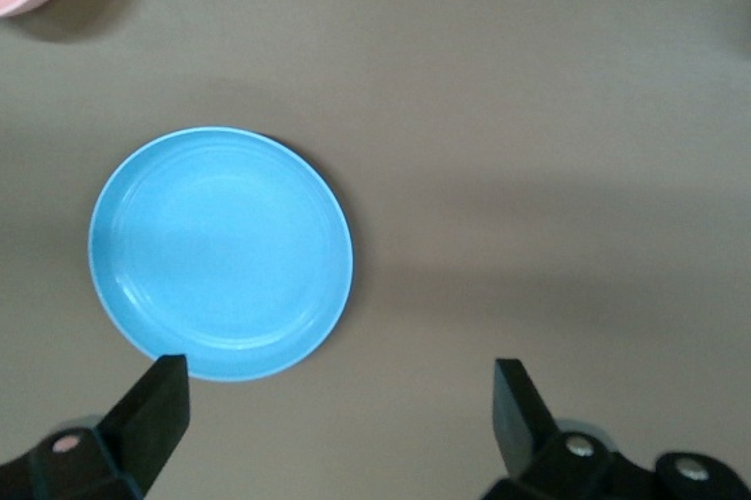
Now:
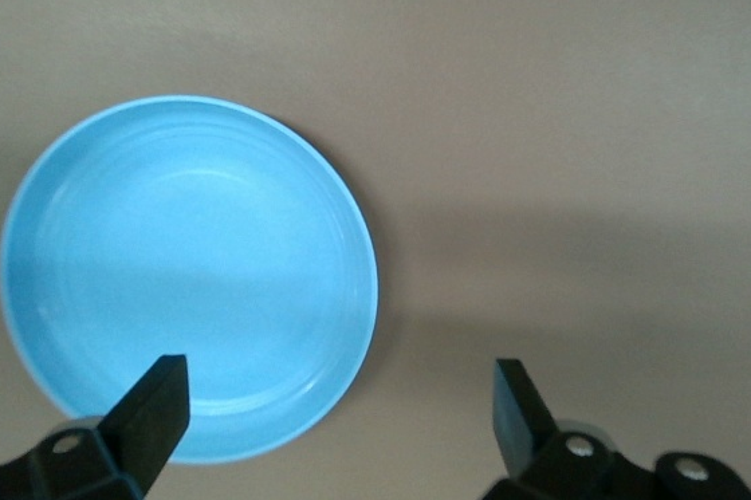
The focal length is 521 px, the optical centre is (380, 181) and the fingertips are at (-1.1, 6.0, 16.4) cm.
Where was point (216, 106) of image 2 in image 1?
[232, 133]
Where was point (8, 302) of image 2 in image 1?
[95, 272]
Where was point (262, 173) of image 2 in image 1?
[268, 177]
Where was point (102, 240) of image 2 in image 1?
[157, 227]
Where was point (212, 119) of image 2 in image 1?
[231, 141]
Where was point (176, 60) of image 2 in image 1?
[203, 99]
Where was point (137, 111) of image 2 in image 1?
[177, 139]
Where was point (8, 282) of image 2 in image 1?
[94, 258]
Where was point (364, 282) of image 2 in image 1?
[344, 252]
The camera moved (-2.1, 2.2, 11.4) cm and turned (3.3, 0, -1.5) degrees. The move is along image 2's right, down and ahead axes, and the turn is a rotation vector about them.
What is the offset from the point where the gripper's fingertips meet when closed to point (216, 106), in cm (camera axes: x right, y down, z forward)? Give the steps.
Match in image 1: (232, 133)
Lens distortion: small
With the camera's turn undone = (232, 133) rotated by (-3.3, 0, 1.5) degrees = (233, 159)
Disparity in y = 159 - 106 = 53 px
Pixels from centre = 159 - 181 = -22 px
Depth = (focal length · move down - pixels from centre · move ahead) / disparity = (521 · 2.2 - (-22) · 11.4) / 53 = (1146.2 - (-250.8)) / 53 = 1397 / 53 = 26.4 cm
Right of the camera = (x - centre x) · depth / focal length = (216 - 380) · 26.4 / 521 = -8.3 cm
Down from the camera = (y - centre y) · depth / focal length = (106 - 181) · 26.4 / 521 = -3.8 cm
From the fingertips = (right, down, depth) - fingertips = (-8.3, -3.8, 26.4) - (-1.1, 6.0, 16.4) = (-7.2, -9.8, 10.0) cm
Would closing now pinch that exact spot? no
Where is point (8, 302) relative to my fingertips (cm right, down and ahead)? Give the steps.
Match in image 1: (95, 272)
Lens distortion: small
With the camera's turn undone = (95, 272) rotated by (-3.3, 0, 1.5) degrees = (89, 296)
Disparity in x = 89 - 8 = 81 px
Pixels from centre = 89 - 380 = -291 px
Depth = (focal length · move right - pixels from centre · move ahead) / disparity = (521 · (-2.1) - (-291) · 11.4) / 81 = (-1094.1 - (-3317.4)) / 81 = 2223.3 / 81 = 27.4 cm
Right of the camera ≈ -19.8 cm
Down from the camera ≈ 6.5 cm
From the fingertips = (right, down, depth) - fingertips = (-19.8, 6.5, 27.4) - (-1.1, 6.0, 16.4) = (-18.7, 0.5, 11.0) cm
Would closing now pinch that exact spot? no
